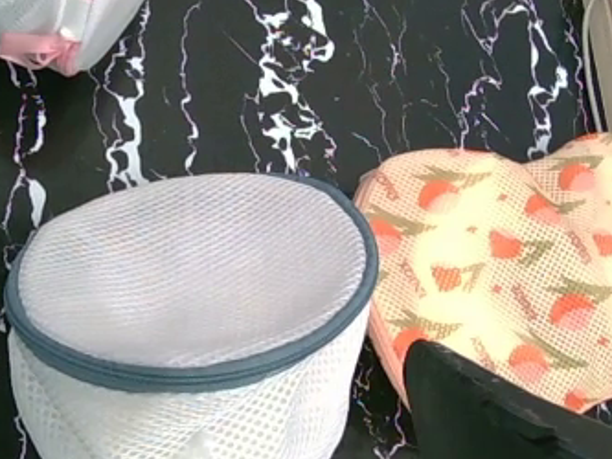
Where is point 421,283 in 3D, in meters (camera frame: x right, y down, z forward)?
(0.063, 0.031, 0.410)

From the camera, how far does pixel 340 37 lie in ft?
1.67

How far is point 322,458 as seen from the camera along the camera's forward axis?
12.78 inches

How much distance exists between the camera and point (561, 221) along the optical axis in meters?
0.46

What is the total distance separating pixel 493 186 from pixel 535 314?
8.1 cm

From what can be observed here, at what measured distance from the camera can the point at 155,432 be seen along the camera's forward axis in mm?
259

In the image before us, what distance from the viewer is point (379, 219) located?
415 mm

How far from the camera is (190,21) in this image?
454 mm

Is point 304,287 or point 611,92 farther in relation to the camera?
point 611,92

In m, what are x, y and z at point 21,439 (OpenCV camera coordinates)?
(-0.136, 0.101, 0.324)

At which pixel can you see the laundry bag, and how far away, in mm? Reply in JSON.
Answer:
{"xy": [192, 349], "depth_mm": 256}

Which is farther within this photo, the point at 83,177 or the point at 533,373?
the point at 533,373

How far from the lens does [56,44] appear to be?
329 millimetres

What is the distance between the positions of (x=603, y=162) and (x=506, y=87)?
96mm

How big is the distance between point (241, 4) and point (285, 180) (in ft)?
0.58

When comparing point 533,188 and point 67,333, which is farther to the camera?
point 533,188

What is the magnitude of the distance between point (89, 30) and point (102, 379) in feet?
0.56

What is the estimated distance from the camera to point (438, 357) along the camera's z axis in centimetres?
12.7
